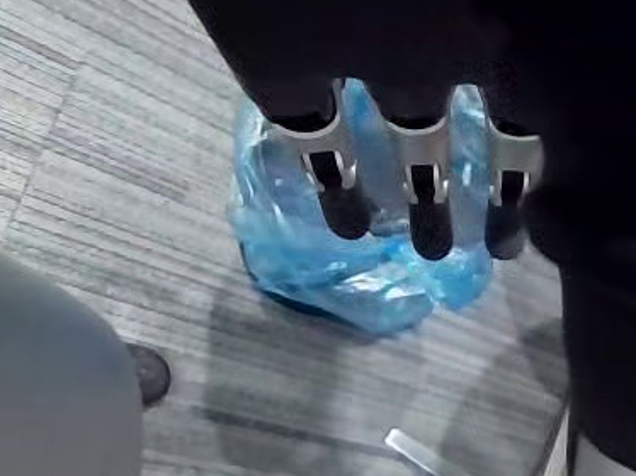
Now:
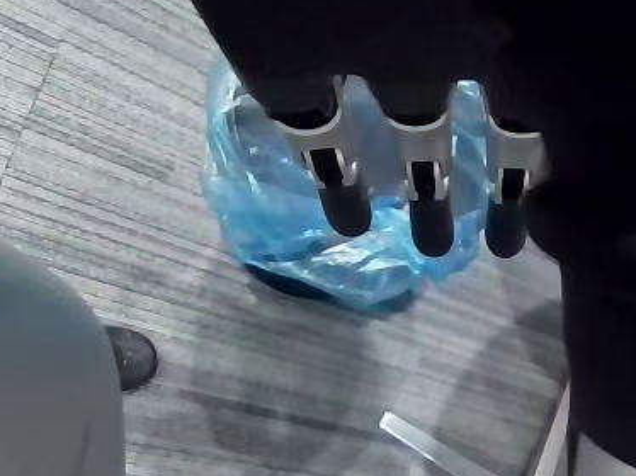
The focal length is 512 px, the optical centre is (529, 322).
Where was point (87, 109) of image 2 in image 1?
[106, 130]
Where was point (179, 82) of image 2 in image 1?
[196, 105]
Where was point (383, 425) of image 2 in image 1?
[389, 442]
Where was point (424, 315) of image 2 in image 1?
[431, 333]
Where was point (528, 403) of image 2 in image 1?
[531, 420]
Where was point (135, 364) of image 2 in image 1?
[148, 381]
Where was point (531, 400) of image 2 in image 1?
[534, 417]
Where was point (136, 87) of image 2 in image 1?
[155, 109]
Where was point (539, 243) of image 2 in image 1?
on the gripper
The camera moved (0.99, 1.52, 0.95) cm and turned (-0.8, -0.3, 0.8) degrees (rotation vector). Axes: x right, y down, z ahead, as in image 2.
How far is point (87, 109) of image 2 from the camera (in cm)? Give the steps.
Match in image 1: (106, 130)
Lens distortion: small
Corrected for the turn = (106, 130) rotated by (0.8, 0.3, -0.8) degrees = (106, 129)
Parallax in y = 129 - 109 = 20 px
Pixels from centre = 129 - 322 = -193 px
Depth = (focal length · move down - pixels from centre · move ahead) / parallax = (512 · 1.52 - (-193) · 0.95) / 20 = (778.24 - (-183.35)) / 20 = 961.59 / 20 = 48.1 cm
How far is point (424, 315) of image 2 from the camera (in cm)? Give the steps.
Match in image 1: (431, 333)
Lens distortion: small
Corrected for the turn = (431, 333) rotated by (0.8, 0.3, -0.8) degrees = (434, 327)
Parallax in y = 327 - 315 = 12 px
Pixels from centre = 327 - 322 = 5 px
Depth = (focal length · move down - pixels from centre · move ahead) / parallax = (512 · 1.52 - 5 · 0.95) / 12 = (778.24 - 4.75) / 12 = 773.49 / 12 = 64.5 cm
